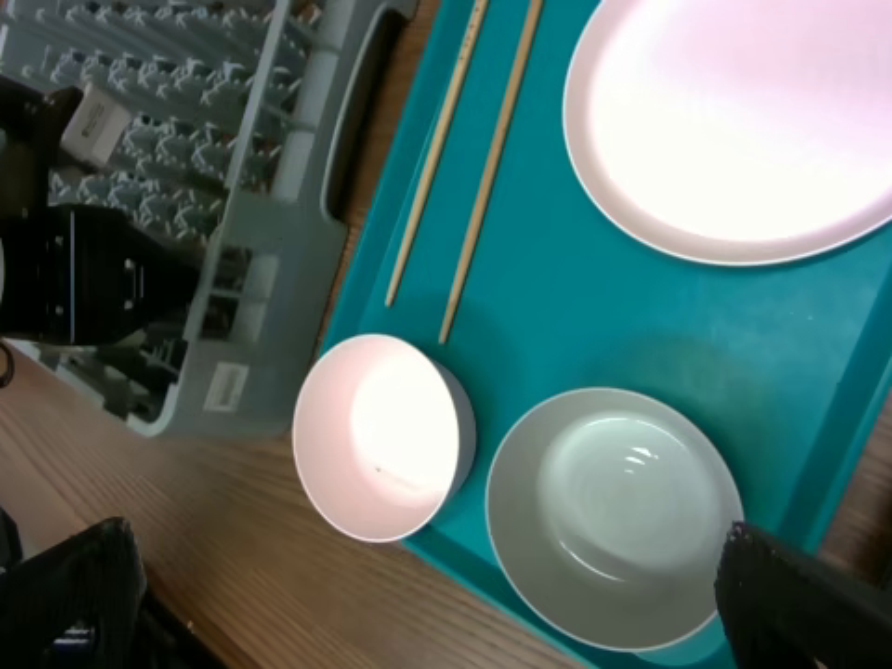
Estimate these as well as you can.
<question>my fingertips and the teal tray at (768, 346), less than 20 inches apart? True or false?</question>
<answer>True</answer>
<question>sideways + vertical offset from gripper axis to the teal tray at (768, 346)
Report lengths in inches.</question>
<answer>Right: 6.6 inches, down: 2.3 inches</answer>
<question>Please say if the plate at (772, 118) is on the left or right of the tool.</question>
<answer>Right</answer>
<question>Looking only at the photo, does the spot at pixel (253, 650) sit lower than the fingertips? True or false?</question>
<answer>True</answer>
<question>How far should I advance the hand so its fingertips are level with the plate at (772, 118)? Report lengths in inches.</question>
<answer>9.9 inches</answer>
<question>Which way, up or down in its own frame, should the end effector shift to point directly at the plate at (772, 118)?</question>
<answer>Up</answer>
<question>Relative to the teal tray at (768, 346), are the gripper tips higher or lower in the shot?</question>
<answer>Lower</answer>
